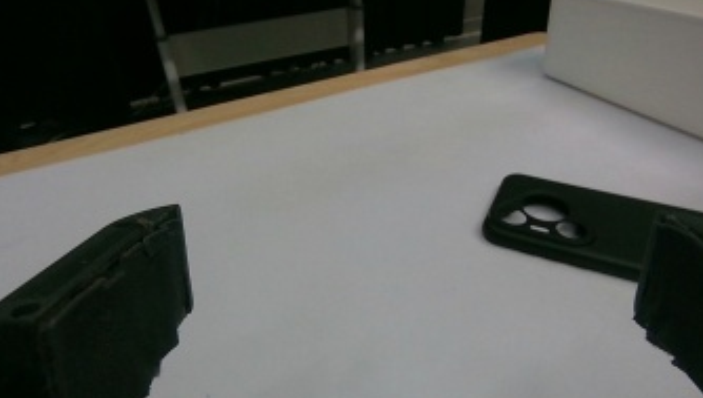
Length of the straight line joining the phone case at pixel 598,234 and the surface at 489,327?
Answer: 9.9 cm.
Length of the straight line joining the surface at 257,369 and the surface at 224,380?
Answer: 1.5 cm.
Length of the straight line joining the surface at 605,224 and the surface at 388,180?
Answer: 15.0 cm.
Length of the straight line joining the surface at 581,121 and the surface at 541,224?
Answer: 18.9 cm.
I'd like the distance from the camera to the surface at 388,180.
Answer: 34.5 cm.
What depth would a depth sensor at the camera report for the phone case at pixel 598,234?
Answer: 26.7 cm.
